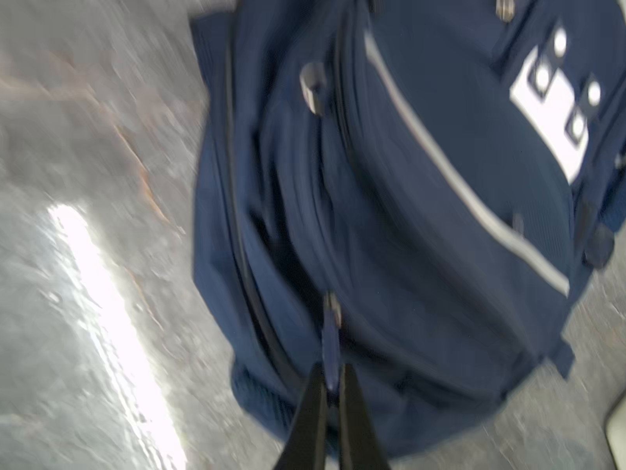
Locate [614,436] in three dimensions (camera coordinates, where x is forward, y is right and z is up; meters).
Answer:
(0.271, 0.326, -0.204)

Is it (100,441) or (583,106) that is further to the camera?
(583,106)

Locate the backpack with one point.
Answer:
[436,204]

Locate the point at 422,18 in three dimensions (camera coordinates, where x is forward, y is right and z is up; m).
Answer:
(0.161, 0.070, 0.127)

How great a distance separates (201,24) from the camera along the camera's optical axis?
0.164 m

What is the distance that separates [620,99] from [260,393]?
15.06 inches

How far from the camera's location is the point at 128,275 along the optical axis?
0.161m

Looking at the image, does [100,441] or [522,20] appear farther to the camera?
[522,20]

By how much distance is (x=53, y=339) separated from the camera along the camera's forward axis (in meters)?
0.152

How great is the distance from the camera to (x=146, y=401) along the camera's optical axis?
0.162 metres

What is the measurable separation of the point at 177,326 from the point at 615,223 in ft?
1.280

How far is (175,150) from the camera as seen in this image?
0.551ft

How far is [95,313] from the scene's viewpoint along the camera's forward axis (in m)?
0.157

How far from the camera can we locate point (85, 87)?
15.8 centimetres

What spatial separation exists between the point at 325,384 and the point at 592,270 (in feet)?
1.044

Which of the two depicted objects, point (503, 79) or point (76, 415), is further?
point (503, 79)

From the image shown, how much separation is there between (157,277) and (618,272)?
0.462 m

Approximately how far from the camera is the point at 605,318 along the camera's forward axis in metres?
0.276
